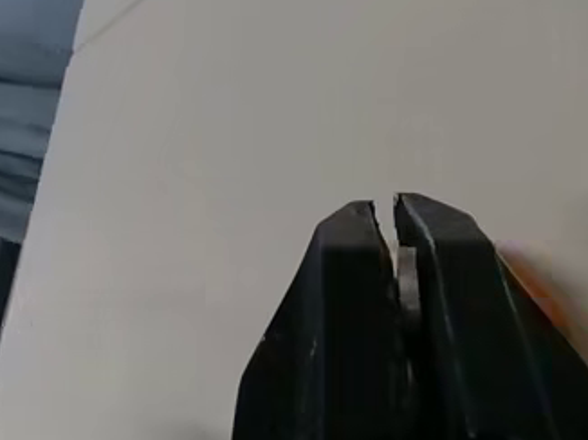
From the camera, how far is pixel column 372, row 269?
7.5 centimetres
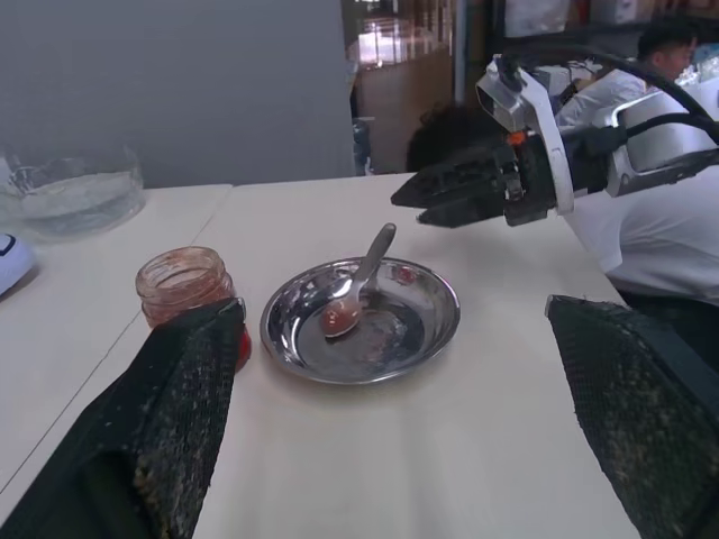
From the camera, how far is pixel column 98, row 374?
32.3 centimetres
